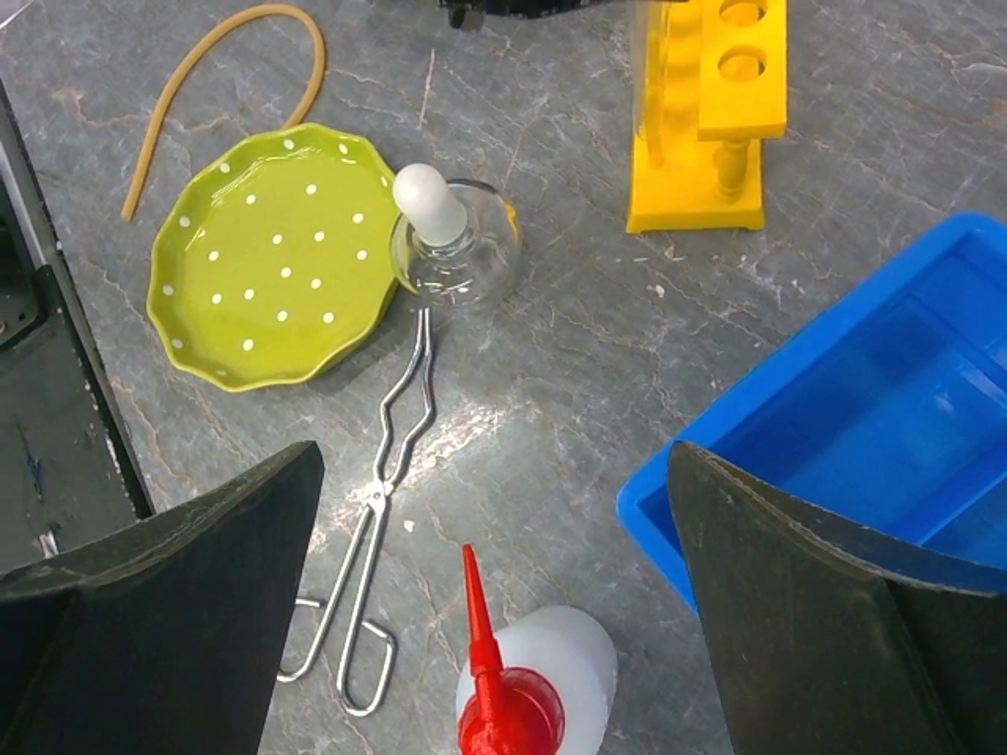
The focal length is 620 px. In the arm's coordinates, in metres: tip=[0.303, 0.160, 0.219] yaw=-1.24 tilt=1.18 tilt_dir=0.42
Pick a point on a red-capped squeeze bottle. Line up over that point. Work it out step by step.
Red-capped squeeze bottle: pixel (537, 685)
Spot straight below the gripper: (576, 526)
Error right in the image ~ -0.004 m
Error up in the image ~ -0.062 m
Image right, in the arm's axes = (cos(yaw), sin(yaw)) = (cos(-1.24), sin(-1.24)) = (0.325, -0.946)
Image up, in the arm's axes = (-sin(yaw), cos(yaw)) = (0.946, 0.325)
Move = error right * image right + error up * image up = -0.004 * (0.325, -0.946) + (-0.062) * (0.946, 0.325) = (-0.060, -0.016) m
Target = tip + move = (0.303, 0.160) + (-0.060, -0.016) = (0.243, 0.144) m
Length of the move = sqrt((-0.060)**2 + (-0.016)**2) = 0.062 m
Lined up already (within 0.02 m)? 0.062 >= 0.02, so no
